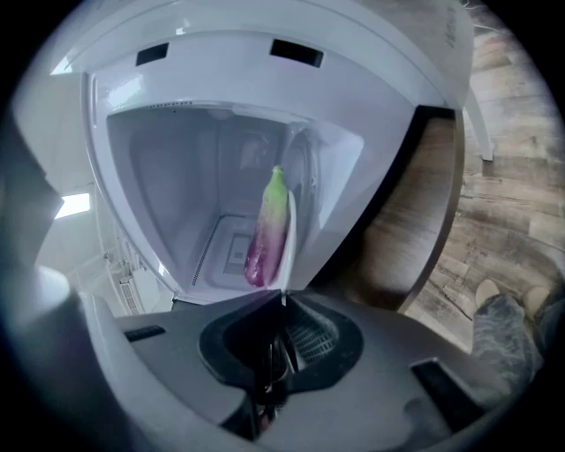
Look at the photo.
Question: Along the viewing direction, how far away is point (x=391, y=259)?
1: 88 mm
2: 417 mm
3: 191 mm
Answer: 1

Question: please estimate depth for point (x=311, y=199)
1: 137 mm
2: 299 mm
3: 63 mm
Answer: 1

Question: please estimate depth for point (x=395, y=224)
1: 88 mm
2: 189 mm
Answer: 1

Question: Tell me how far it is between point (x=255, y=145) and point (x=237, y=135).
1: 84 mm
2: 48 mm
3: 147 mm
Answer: 2

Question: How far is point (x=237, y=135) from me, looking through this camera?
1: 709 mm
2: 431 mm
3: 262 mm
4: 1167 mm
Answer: 3

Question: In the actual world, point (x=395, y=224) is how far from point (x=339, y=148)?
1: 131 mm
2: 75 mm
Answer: 2

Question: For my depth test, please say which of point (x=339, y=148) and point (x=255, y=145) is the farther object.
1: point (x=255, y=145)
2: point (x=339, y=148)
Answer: 1

